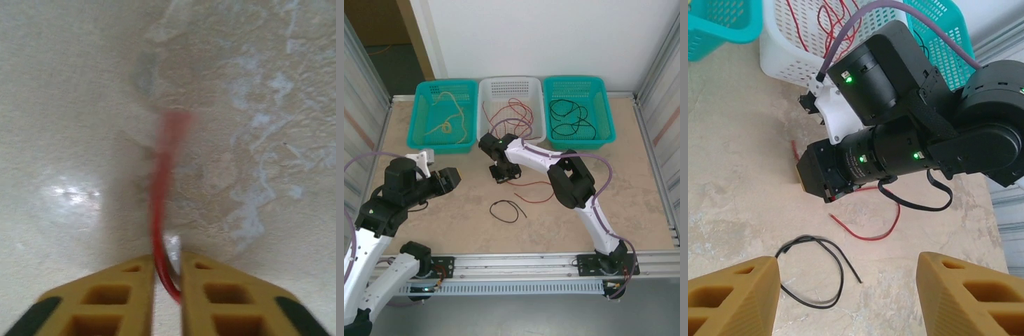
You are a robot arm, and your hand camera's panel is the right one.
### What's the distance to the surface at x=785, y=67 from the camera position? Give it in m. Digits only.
0.341

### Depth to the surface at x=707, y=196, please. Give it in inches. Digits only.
11.4

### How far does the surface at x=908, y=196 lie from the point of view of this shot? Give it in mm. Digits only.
522

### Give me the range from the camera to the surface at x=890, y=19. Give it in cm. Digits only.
48.8

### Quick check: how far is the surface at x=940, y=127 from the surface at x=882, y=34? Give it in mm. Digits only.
77

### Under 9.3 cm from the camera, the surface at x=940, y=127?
no

